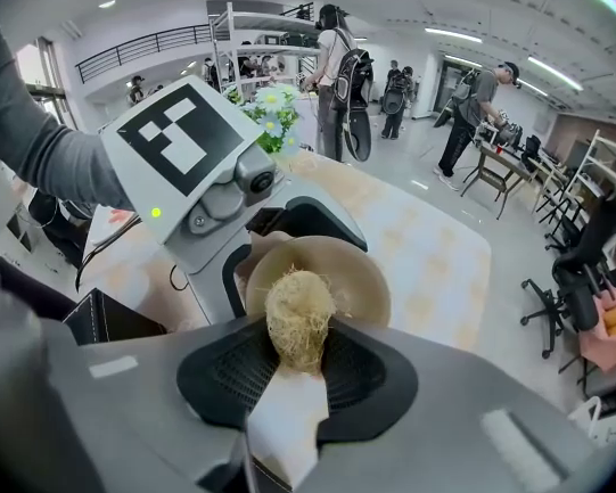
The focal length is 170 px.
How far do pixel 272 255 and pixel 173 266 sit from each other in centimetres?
15.8

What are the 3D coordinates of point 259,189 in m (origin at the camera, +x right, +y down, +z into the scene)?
(-0.035, -0.040, 0.115)

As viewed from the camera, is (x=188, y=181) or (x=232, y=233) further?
(x=232, y=233)

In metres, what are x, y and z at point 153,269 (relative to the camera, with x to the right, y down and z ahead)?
(-0.219, 0.037, 0.193)

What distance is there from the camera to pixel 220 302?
0.107 meters

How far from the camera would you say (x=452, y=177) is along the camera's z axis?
6.271 ft

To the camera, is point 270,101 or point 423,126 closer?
point 270,101

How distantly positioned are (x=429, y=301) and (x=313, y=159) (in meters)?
0.380

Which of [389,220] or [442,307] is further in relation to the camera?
[389,220]

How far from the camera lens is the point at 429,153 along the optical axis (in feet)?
7.861

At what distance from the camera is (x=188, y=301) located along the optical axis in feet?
0.563

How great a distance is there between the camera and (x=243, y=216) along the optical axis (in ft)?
0.392

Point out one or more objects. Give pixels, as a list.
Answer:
- straw-coloured loofah scrubber [298,323]
- bowl [334,272]

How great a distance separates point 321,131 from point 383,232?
1667 mm

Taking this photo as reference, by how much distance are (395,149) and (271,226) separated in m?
3.069

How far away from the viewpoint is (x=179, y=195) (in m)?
0.082

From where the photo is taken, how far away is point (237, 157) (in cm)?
9.6

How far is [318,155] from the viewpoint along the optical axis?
0.412m
